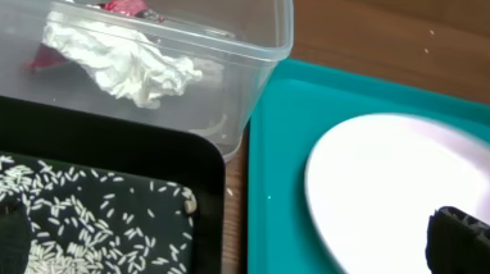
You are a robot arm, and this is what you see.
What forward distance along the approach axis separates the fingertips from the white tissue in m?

0.174 meters.

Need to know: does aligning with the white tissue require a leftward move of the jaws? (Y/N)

Y.

